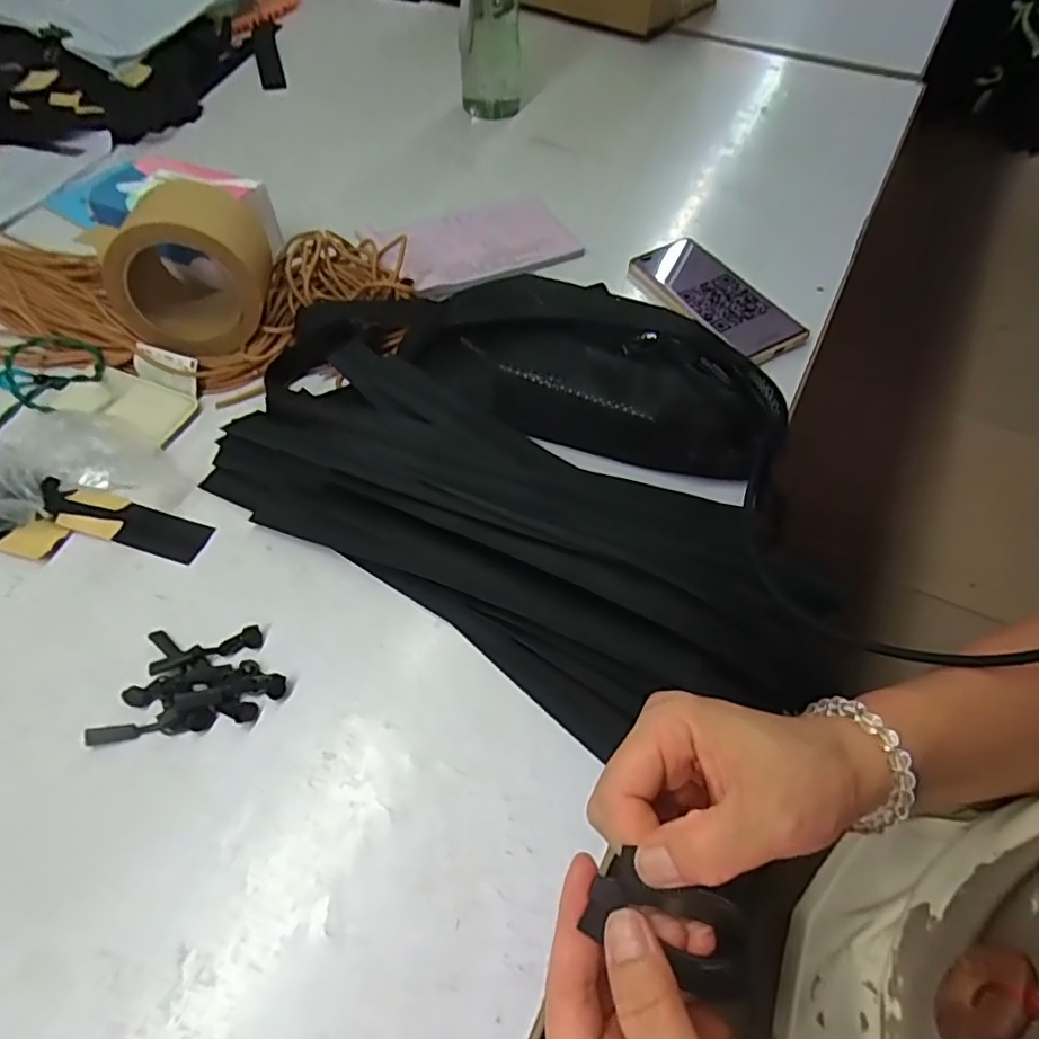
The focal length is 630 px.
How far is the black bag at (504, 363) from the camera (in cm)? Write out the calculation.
Opposite edges: (298, 315), (786, 426)
Real span ≈ 37.4 cm
Apparent span = √((786 - 298)² + (426 - 315)²) = 500 px
Depth = focal length × real span / apparent span = 630 × 37.4 / 500 = 47.1 cm
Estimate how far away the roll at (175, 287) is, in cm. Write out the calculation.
Opposite edges: (187, 180), (187, 356)
Real span ≈ 13.6 cm
Apparent span = 356 - 180 = 176 px
Depth = focal length × real span / apparent span = 630 × 13.6 / 176 = 48.7 cm
